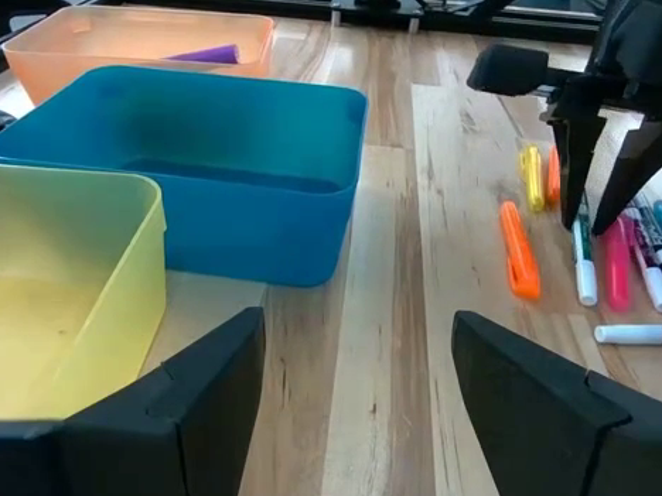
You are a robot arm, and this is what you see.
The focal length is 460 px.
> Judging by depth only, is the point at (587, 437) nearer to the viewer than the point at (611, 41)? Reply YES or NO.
YES
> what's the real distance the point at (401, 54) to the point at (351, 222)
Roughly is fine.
Somewhere around 35 cm.
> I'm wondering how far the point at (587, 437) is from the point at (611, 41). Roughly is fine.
Looks like 28 cm.
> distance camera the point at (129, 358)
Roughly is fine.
The depth is 19 cm.
